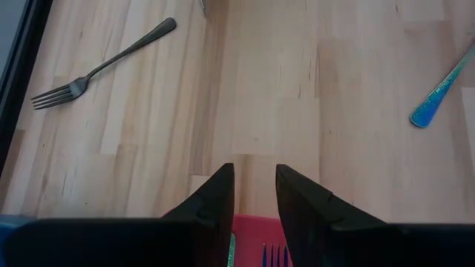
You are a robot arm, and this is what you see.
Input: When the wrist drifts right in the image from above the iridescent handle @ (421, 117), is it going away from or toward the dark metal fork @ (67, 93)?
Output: Away from.
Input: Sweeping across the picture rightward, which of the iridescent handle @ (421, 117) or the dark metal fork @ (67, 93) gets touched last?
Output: The iridescent handle.
